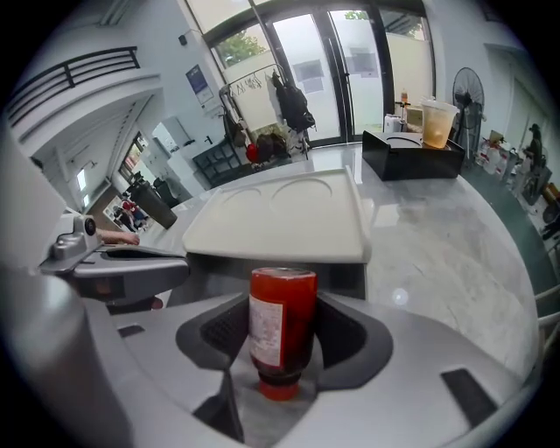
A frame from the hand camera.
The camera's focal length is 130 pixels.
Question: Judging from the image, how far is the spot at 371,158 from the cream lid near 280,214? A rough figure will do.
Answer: 29 cm

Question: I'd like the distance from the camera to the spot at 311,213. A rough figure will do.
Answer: 14 cm

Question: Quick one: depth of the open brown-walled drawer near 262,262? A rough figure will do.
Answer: Not visible

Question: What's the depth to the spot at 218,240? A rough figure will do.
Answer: 16 cm

